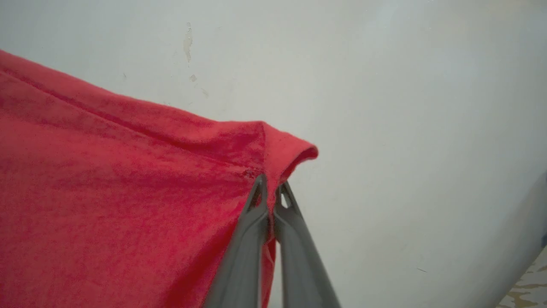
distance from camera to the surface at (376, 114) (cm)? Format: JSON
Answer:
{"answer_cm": 48}
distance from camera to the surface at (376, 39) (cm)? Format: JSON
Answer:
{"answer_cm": 45}
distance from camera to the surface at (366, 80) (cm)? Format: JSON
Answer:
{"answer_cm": 47}
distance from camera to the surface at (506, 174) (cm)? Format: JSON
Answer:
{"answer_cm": 46}
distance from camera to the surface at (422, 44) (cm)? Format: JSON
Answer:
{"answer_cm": 44}
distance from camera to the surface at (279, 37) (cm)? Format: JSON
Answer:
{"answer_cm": 49}
